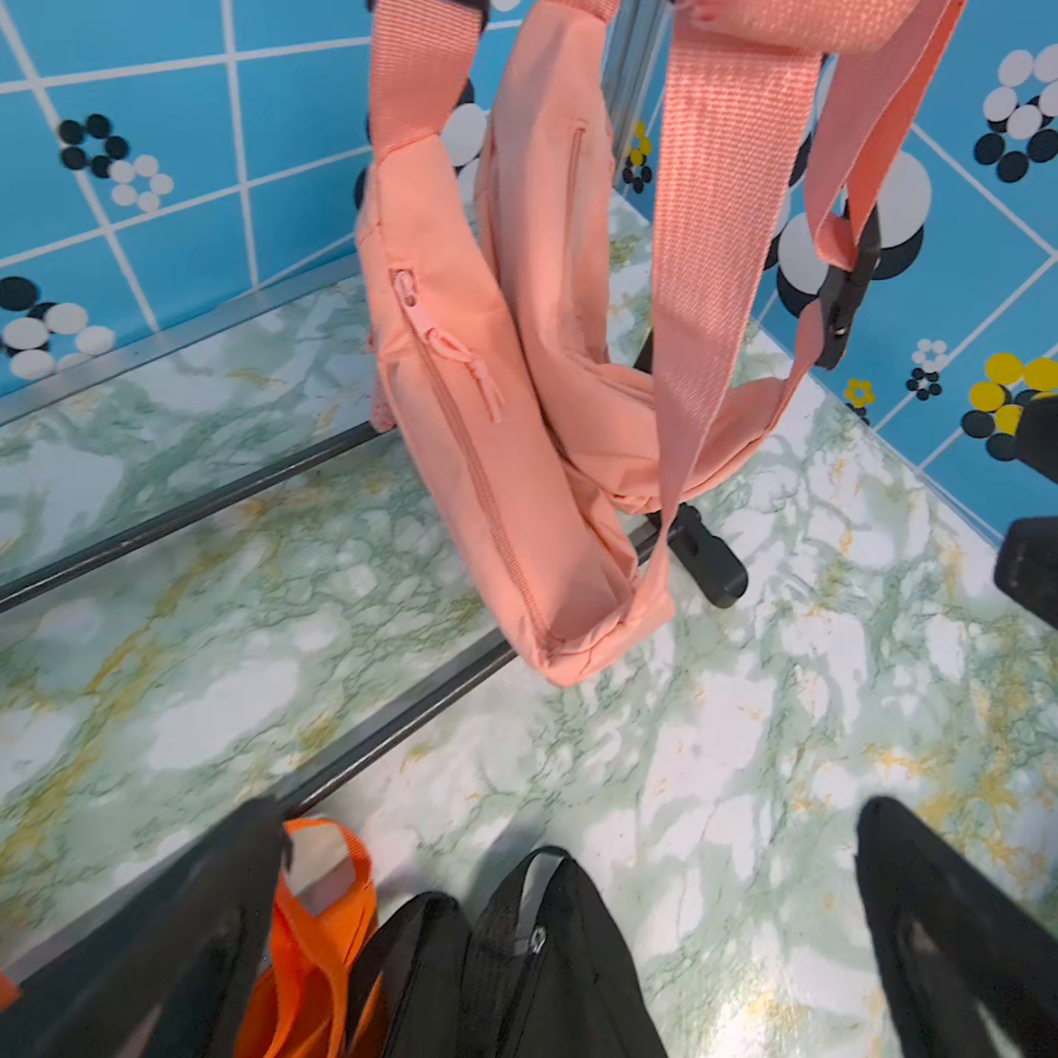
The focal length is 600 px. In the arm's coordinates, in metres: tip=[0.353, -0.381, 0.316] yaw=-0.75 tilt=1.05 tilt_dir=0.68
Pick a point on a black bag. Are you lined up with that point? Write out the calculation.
Black bag: pixel (515, 988)
Spot straight below the gripper: (436, 877)
Gap right in the image ≈ 0.044 m
Gap up in the image ≈ -0.048 m
Image right, in the arm's axes = (cos(yaw), sin(yaw)) = (cos(-0.75), sin(-0.75)) = (0.732, -0.682)
Image up, in the arm's axes = (-sin(yaw), cos(yaw)) = (0.682, 0.732)
Move = gap right * image right + gap up * image up = 0.044 * (0.732, -0.682) + (-0.048) * (0.682, 0.732) = (-0.001, -0.065) m
Target = tip + move = (0.353, -0.381) + (-0.001, -0.065) = (0.352, -0.446) m
Distance to move = sqrt((-0.001)^2 + (-0.065)^2) = 0.065 m
Lined up (within 0.02 m)? 0.065 >= 0.02, so no
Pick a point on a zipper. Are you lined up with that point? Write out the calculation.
Zipper: pixel (432, 336)
Spot straight below the gripper: (436, 877)
Gap right in the image ≈ -0.036 m
Gap up in the image ≈ 0.225 m
Image right, in the arm's axes = (cos(yaw), sin(yaw)) = (cos(-0.75), sin(-0.75)) = (0.732, -0.682)
Image up, in the arm's axes = (-sin(yaw), cos(yaw)) = (0.682, 0.732)
Move = gap right * image right + gap up * image up = -0.036 * (0.732, -0.682) + 0.225 * (0.682, 0.732) = (0.127, 0.189) m
Target = tip + move = (0.353, -0.381) + (0.127, 0.189) = (0.480, -0.192) m
Distance to move = sqrt(0.127^2 + 0.189^2) = 0.228 m
Lined up (within 0.02 m)? 0.228 >= 0.02, so no
